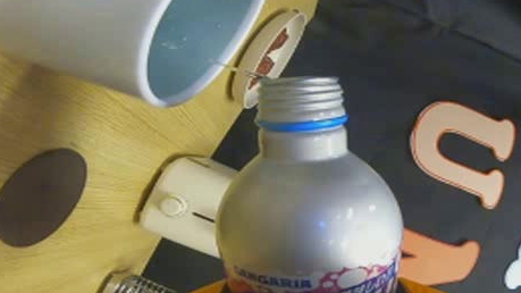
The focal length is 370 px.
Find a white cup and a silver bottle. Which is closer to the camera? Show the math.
White cup: at (115, 3), depth ≈ 7.9 cm
Silver bottle: at (309, 231), depth ≈ 10.2 cm
Depths: 7.9 < 10.2
Closer to the camera: white cup
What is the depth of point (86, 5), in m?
0.081
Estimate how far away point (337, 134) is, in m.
0.112
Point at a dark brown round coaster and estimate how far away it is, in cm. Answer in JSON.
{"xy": [40, 198], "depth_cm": 20.5}
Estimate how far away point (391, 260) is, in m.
0.115
